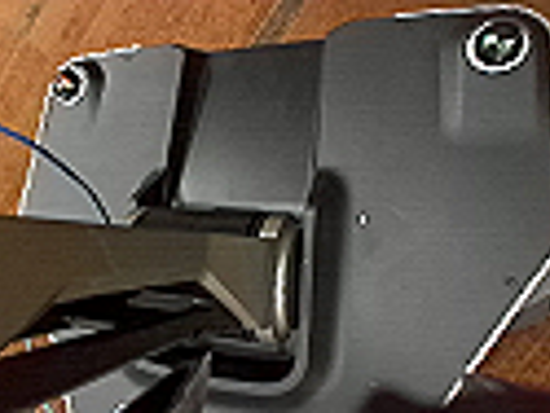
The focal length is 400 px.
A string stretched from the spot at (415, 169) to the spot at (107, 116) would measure 40.5 centimeters.
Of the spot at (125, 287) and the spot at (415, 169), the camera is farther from the spot at (415, 169).
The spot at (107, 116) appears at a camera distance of 54.2 centimeters.
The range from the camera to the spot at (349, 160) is 42.4 centimeters.
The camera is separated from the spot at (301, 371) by 37.2 centimeters.
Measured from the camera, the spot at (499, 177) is 38.6 centimeters away.
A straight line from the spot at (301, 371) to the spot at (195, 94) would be 37.5 centimeters long.
